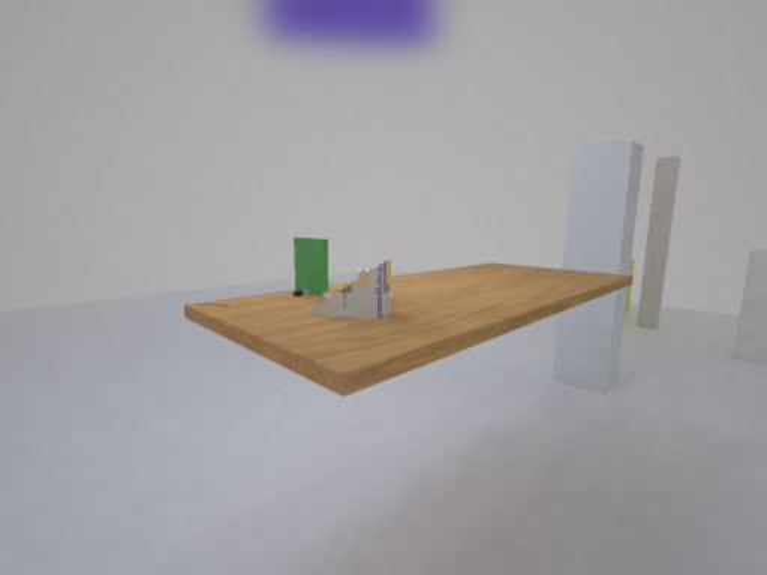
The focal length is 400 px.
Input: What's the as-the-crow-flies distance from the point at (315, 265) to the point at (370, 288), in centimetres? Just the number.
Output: 25
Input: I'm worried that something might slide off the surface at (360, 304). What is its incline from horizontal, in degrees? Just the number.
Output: 90
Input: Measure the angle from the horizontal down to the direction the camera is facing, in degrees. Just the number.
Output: 10
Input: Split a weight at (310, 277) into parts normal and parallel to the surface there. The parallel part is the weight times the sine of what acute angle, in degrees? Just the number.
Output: 90
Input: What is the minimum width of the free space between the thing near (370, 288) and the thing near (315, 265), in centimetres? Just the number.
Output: 11
